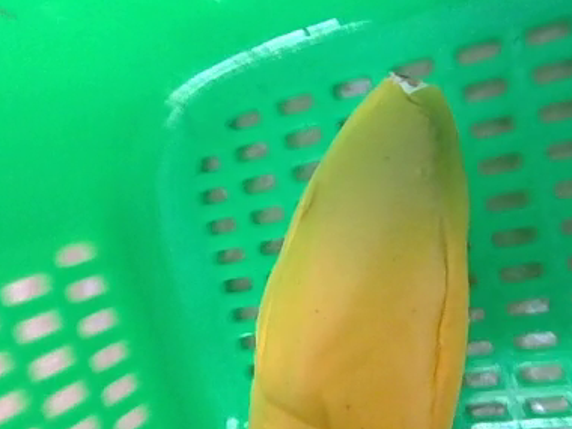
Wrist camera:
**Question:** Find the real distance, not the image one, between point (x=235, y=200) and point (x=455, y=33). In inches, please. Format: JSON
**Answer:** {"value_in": 2.1}

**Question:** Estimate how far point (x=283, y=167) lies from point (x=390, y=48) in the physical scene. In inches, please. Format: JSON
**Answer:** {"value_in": 1.2}

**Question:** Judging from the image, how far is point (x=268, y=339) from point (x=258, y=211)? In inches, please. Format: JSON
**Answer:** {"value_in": 2.2}

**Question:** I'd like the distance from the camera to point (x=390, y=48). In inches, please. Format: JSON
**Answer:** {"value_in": 4.3}

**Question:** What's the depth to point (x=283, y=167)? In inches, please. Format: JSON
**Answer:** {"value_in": 4.8}

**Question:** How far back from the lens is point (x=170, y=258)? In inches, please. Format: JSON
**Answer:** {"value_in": 5.3}

